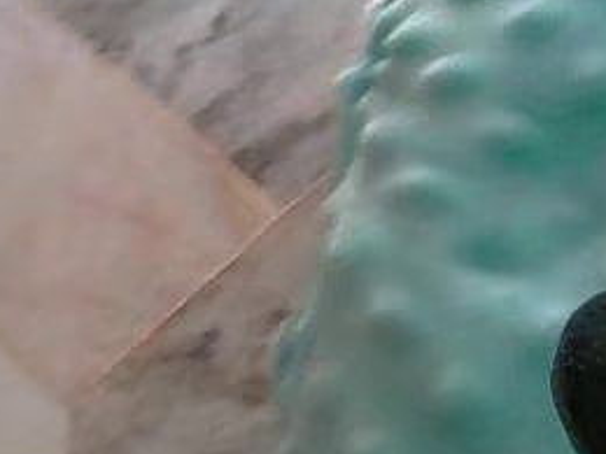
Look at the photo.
(1) How far away does the spot at (208,3) sit from the point where this was shot? Round it. Tell me briefly.
Solution: Measured from the camera, the spot at (208,3) is 81 cm away.
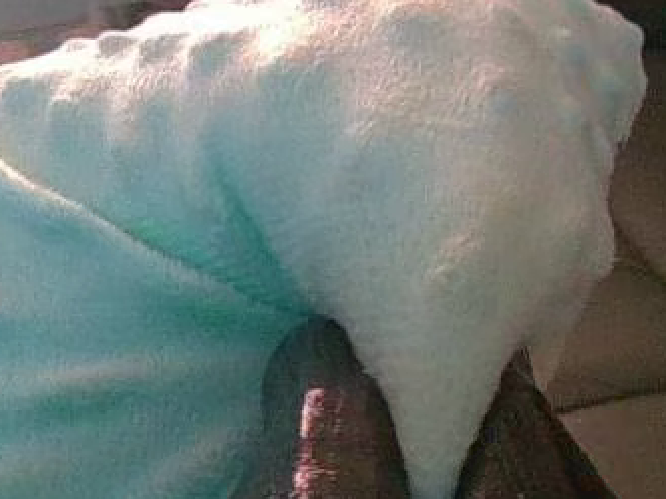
(2) How far away does the spot at (487,290) sit from the point where this was shot? Round it. Tell me briefly.
Solution: Measured from the camera, the spot at (487,290) is 7 cm away.
